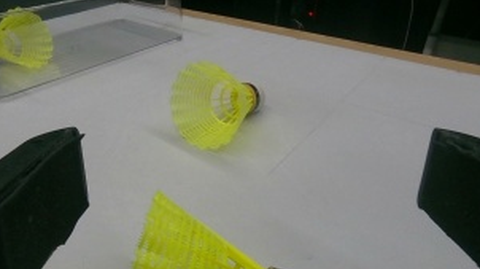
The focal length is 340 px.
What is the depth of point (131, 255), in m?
0.182
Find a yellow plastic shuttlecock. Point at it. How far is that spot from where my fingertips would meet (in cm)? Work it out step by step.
Where the fingertips would meet: pixel (248, 142), depth ≈ 11.0 cm
Yellow plastic shuttlecock: pixel (213, 101), depth ≈ 29.8 cm
Forward = object depth - fingertip depth = 29.8 - 11.0 = 18.8 cm
Right of the fingertips ≈ -1.5 cm
Down from the fingertips ≈ -3.0 cm
Total distance = sqrt(forward^2 + right^2 + down^2) = sqrt(18.8^2 + (-1.5)^2 + (-3.0)^2) = 19.1 cm
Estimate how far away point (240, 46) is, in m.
0.454
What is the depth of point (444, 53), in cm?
150.4
